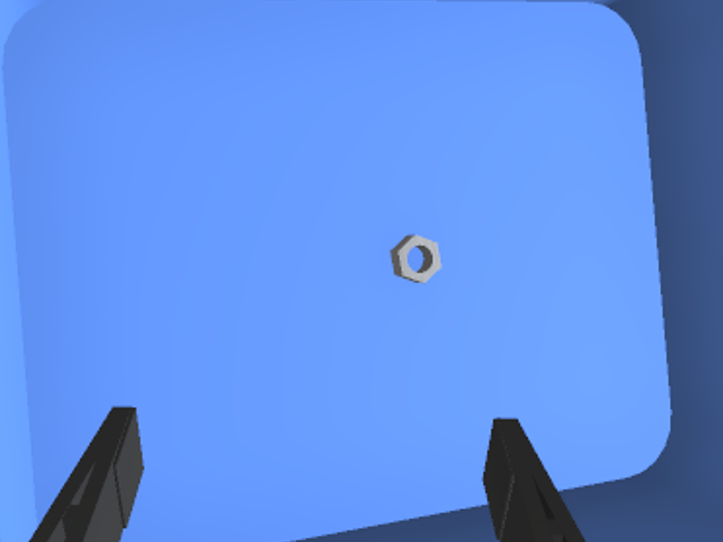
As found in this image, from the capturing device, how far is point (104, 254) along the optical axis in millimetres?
245

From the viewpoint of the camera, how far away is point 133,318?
0.814 ft

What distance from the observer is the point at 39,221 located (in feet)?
0.779

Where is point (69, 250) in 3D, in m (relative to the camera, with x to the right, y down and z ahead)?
(-0.100, -0.007, 0.241)

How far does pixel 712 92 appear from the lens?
284 mm

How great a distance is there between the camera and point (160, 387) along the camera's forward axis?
25.2cm

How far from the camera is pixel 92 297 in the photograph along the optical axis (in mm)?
244

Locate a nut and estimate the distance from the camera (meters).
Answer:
(427, 252), 0.279 meters

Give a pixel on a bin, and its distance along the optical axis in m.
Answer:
(266,203), 0.263 m

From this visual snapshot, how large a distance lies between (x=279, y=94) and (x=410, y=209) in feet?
0.217

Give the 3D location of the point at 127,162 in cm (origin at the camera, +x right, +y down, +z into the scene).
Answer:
(-8.2, -3.8, 24.7)

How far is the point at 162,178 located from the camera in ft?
0.822

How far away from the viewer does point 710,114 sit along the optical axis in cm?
28.6
